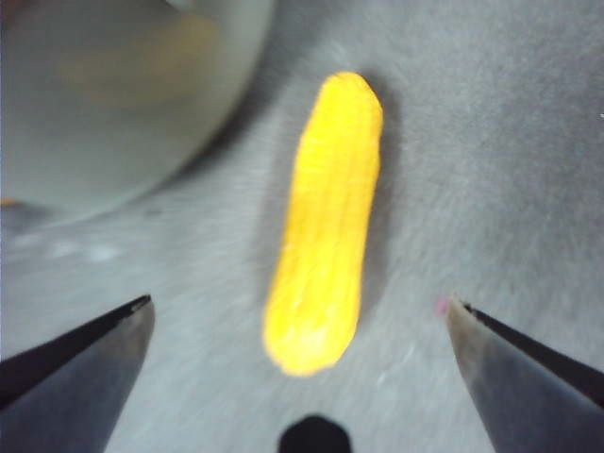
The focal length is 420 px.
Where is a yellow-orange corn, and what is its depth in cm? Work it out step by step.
Location: (311, 315)
Edges: (287, 217), (365, 232)
Size in the image = sqrt((365 - 287)^2 + (232 - 217)^2) = 79 px
Real size: about 3.7 cm
Depth = focal length * real size / size in the image = 420 * 3.7 / 79 = 19.7 cm
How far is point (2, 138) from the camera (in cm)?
12.8
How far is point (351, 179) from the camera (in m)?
0.192
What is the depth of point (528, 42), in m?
0.214
